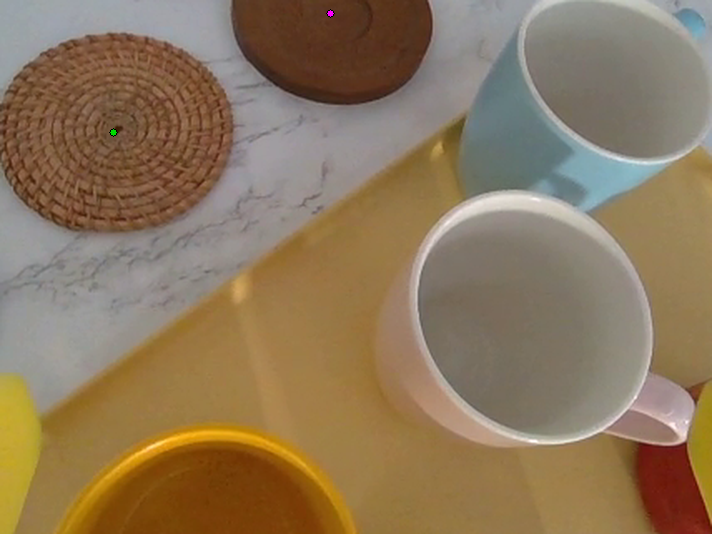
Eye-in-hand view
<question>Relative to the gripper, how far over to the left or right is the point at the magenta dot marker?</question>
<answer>0.8 inches to the left</answer>
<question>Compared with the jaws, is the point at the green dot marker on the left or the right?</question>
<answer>Left</answer>
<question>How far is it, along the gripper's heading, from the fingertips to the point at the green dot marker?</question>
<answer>8.5 inches</answer>
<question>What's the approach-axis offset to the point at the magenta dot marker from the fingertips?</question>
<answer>11.5 inches</answer>
